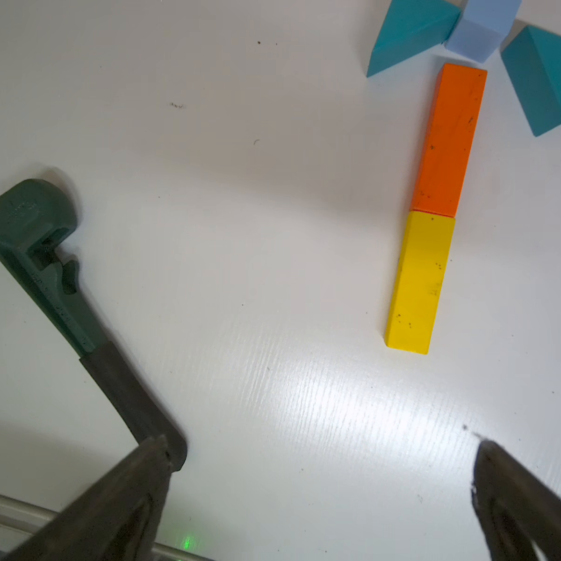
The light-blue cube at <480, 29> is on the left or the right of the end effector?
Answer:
right
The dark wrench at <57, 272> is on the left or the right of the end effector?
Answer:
left
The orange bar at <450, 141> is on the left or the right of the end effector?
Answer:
right
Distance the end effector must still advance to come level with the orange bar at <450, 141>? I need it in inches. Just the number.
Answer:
6.3
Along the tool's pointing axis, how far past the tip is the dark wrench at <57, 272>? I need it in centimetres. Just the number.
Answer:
13.5
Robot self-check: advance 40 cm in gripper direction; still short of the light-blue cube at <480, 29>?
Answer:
No
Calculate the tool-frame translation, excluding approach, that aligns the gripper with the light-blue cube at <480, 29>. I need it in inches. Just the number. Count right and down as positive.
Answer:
(3.8, -5.1)
